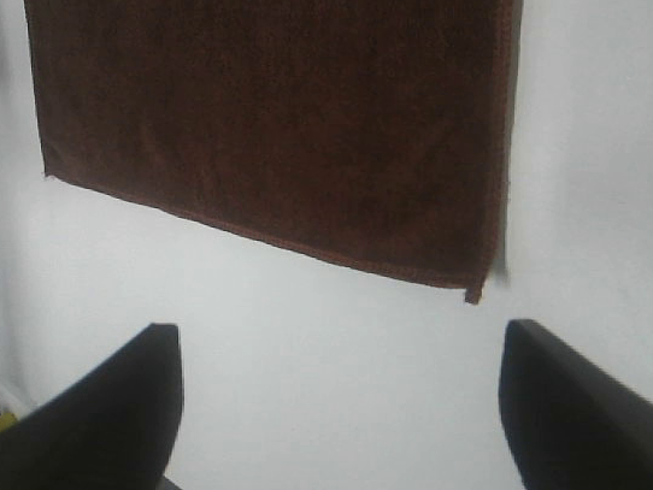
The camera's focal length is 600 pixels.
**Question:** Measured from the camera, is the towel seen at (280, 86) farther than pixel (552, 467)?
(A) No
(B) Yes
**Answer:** B

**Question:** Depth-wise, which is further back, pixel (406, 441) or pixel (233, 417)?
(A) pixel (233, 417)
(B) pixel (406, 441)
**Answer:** A

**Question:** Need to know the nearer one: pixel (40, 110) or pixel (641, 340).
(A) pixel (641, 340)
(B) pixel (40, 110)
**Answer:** A

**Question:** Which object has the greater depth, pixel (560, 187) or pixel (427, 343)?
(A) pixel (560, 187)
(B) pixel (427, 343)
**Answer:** B

